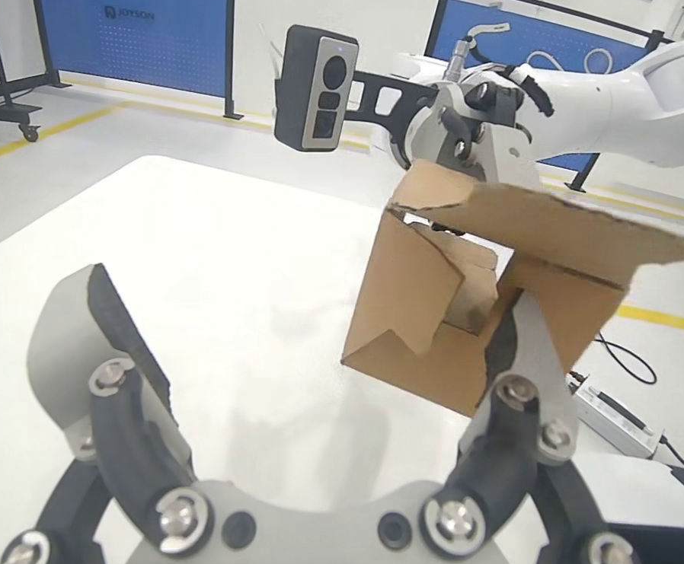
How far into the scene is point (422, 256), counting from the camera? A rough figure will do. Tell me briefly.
Approximately 13 centimetres.
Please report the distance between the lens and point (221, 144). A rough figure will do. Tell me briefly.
It's 244 centimetres away.
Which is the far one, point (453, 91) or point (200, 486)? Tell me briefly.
Point (453, 91) is further.
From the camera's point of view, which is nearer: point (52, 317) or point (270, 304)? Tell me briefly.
The closer one is point (52, 317).
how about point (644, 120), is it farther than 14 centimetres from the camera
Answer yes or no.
Yes
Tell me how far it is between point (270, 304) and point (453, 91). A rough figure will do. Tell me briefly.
Close to 26 centimetres.
